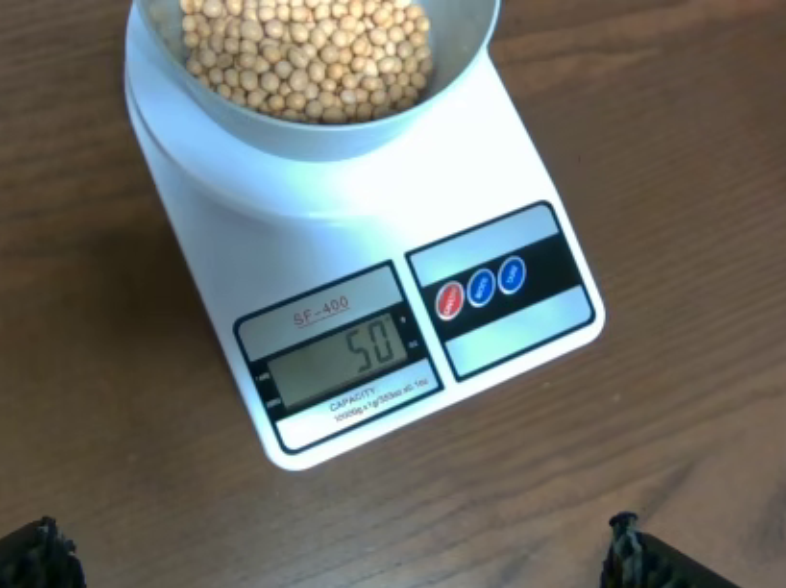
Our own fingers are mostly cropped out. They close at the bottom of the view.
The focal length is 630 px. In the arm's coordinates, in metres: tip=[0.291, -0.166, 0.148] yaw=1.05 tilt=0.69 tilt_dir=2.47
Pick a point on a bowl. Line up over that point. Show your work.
Bowl: at (312, 150)
Spot straight below the gripper: (293, 520)
Gap right in the image ≈ 0.000 m
Gap up in the image ≈ 0.121 m
Image right, in the arm's axes = (cos(yaw), sin(yaw)) = (cos(1.05), sin(1.05)) = (0.498, 0.867)
Image up, in the arm's axes = (-sin(yaw), cos(yaw)) = (-0.867, 0.498)
Move = gap right · image right + gap up · image up = 0.000 · (0.498, 0.867) + 0.121 · (-0.867, 0.498) = (-0.105, 0.060) m
Target = tip + move = (0.291, -0.166) + (-0.105, 0.060) = (0.186, -0.106) m
Length of the move = √((-0.105)² + 0.060²) = 0.121 m
Lined up to begin with (within 0.02 m)? 0.121 ≥ 0.02, so no
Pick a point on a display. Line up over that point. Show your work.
Display: at (360, 352)
Spot straight below the gripper: (293, 520)
Gap right in the image ≈ 0.024 m
Gap up in the image ≈ 0.063 m
Image right, in the arm's axes = (cos(yaw), sin(yaw)) = (cos(1.05), sin(1.05)) = (0.498, 0.867)
Image up, in the arm's axes = (-sin(yaw), cos(yaw)) = (-0.867, 0.498)
Move = gap right · image right + gap up · image up = 0.024 · (0.498, 0.867) + 0.063 · (-0.867, 0.498) = (-0.043, 0.052) m
Target = tip + move = (0.291, -0.166) + (-0.043, 0.052) = (0.248, -0.114) m
Length of the move = √((-0.043)² + 0.052²) = 0.067 m
Lined up to begin with (within 0.02 m)? 0.067 ≥ 0.02, so no
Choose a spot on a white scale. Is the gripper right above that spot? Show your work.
White scale: at (389, 268)
Spot straight below the gripper: (293, 520)
Gap right in the image ≈ 0.034 m
Gap up in the image ≈ 0.097 m
Image right, in the arm's axes = (cos(yaw), sin(yaw)) = (cos(1.05), sin(1.05)) = (0.498, 0.867)
Image up, in the arm's axes = (-sin(yaw), cos(yaw)) = (-0.867, 0.498)
Move = gap right · image right + gap up · image up = 0.034 · (0.498, 0.867) + 0.097 · (-0.867, 0.498) = (-0.067, 0.078) m
Target = tip + move = (0.291, -0.166) + (-0.067, 0.078) = (0.224, -0.088) m
Length of the move = √((-0.067)² + 0.078²) = 0.103 m
Lined up (within 0.02 m)? 0.103 ≥ 0.02, so no
